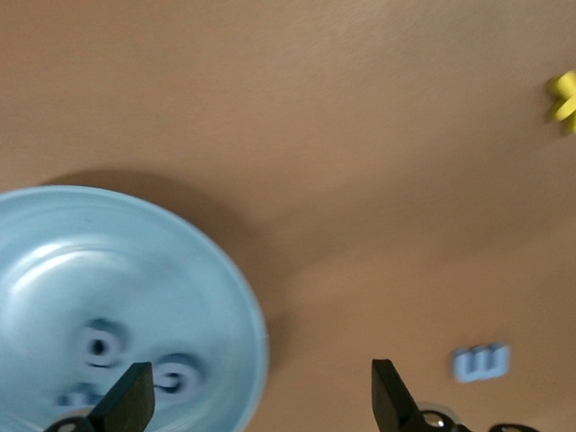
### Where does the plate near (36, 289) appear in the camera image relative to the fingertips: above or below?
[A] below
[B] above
[B]

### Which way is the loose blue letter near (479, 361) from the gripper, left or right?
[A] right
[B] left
[A]

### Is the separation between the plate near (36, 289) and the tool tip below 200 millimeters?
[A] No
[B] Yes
[B]

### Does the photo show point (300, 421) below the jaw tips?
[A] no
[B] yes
[B]

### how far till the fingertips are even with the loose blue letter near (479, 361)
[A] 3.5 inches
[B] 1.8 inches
[A]

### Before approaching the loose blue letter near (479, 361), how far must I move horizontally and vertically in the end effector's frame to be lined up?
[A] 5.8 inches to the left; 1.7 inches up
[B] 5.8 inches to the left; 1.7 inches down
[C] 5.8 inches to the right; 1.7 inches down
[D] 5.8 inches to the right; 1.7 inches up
[C]

